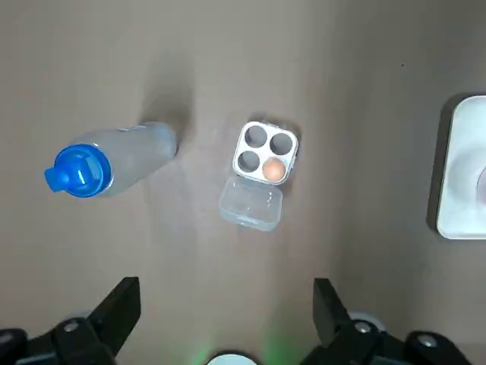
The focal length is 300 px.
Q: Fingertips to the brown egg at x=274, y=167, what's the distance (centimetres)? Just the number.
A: 37.3
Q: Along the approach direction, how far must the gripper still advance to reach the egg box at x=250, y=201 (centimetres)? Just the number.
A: 35.6
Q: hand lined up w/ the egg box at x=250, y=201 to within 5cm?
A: Yep
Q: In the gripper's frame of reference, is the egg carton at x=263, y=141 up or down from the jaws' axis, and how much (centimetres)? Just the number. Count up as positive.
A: 8.4
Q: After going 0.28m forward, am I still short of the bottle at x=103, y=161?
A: Nope
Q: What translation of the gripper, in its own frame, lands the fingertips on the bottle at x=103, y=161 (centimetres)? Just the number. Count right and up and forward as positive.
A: -16.0, 5.6, 19.5
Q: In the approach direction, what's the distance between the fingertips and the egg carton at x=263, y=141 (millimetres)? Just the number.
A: 392
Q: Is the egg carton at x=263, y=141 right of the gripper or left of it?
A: right
